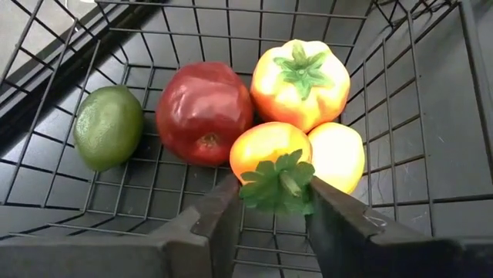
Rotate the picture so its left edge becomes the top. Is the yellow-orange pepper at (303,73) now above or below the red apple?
Below.
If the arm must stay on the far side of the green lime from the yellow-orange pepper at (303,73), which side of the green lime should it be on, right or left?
Left.
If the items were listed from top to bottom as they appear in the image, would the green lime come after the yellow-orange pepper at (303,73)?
Yes.
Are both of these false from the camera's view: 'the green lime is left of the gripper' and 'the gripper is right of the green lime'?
No.
